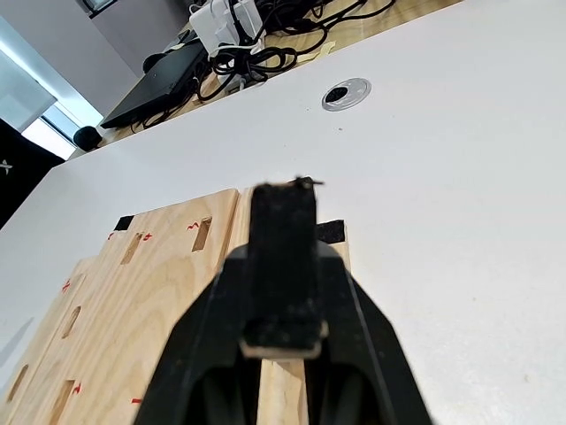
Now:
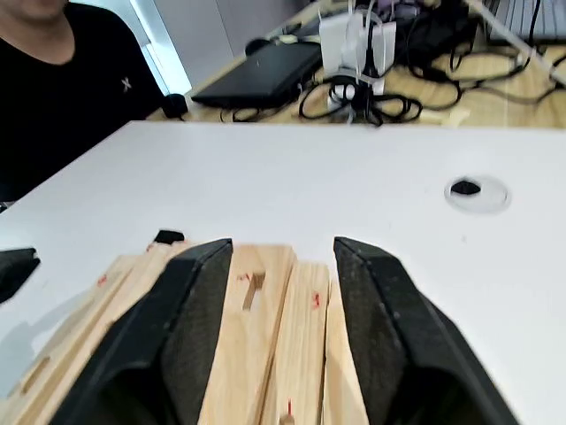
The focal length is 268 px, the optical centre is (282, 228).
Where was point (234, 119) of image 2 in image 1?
[145, 127]
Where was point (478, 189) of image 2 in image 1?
[345, 91]
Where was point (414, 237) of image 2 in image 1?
[305, 146]
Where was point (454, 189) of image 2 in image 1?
[328, 100]
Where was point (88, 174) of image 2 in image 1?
[26, 227]
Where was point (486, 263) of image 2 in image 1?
[358, 138]
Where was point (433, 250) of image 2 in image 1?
[320, 147]
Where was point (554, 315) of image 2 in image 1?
[411, 147]
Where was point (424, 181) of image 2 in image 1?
[306, 104]
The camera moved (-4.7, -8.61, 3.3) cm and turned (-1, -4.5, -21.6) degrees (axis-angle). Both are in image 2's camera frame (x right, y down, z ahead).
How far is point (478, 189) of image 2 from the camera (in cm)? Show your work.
In image 1: (345, 91)
Lens distortion: small
Corrected for the turn = (345, 91) rotated by (1, 4.5, 21.6) degrees = (417, 119)
Disparity in y = 119 - 189 = -70 px
Pixels from centre = 119 - 228 = -109 px
Depth = (focal length * move down - pixels from centre * move ahead) / disparity = (268 * (-8.61) - (-109) * 3.3) / (-70) = (-2307.48 - (-359.7)) / (-70) = -1947.78 / (-70) = 27.8 cm
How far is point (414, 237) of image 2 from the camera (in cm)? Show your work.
In image 1: (305, 146)
Lens distortion: small
Corrected for the turn = (305, 146) rotated by (1, 4.5, 21.6) degrees = (356, 158)
Disparity in y = 158 - 237 = -79 px
Pixels from centre = 158 - 228 = -70 px
Depth = (focal length * move down - pixels from centre * move ahead) / disparity = (268 * (-8.61) - (-70) * 3.3) / (-79) = (-2307.48 - (-231)) / (-79) = -2076.48 / (-79) = 26.3 cm
